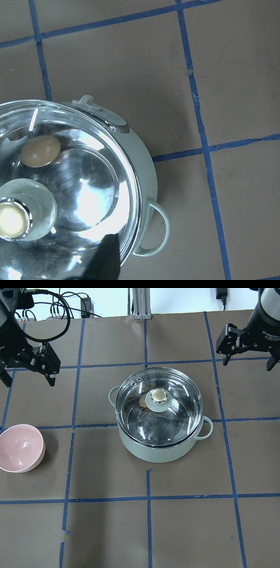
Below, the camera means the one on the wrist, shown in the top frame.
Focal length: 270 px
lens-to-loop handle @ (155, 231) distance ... 18.0 in
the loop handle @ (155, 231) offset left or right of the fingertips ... 2.2 in left
